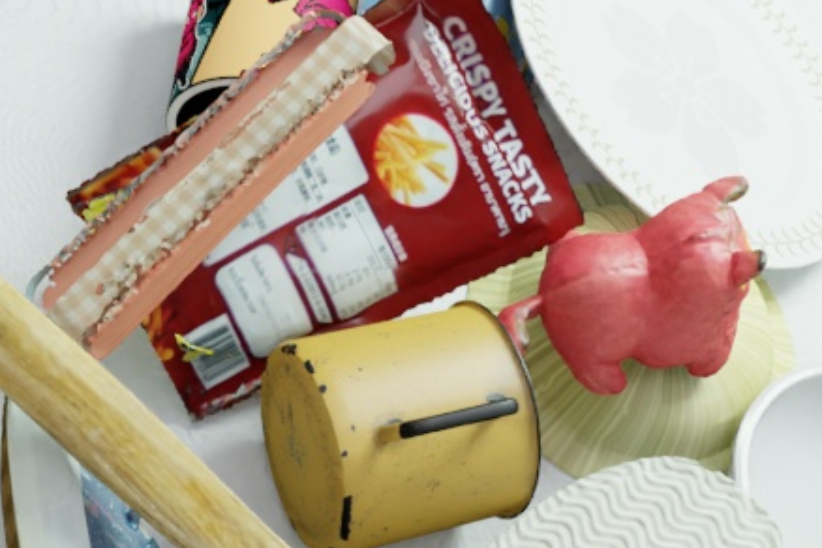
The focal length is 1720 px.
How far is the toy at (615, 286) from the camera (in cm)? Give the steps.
Endpoints: (517, 342), (758, 252)
Physical size ≈ 11.8 cm
Size in the image = √((758 - 517)² + (342 - 252)²) = 257 px
Distance from the camera = focal length · physical size / size in the image = 1720 · 11.8 / 257 = 79.0 cm
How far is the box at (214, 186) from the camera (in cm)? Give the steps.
Endpoints: (58, 327), (367, 23)
Physical size ≈ 17.9 cm
Size in the image = √((367 - 58)² + (327 - 23)²) = 433 px
Distance from the camera = focal length · physical size / size in the image = 1720 · 17.9 / 433 = 71.1 cm
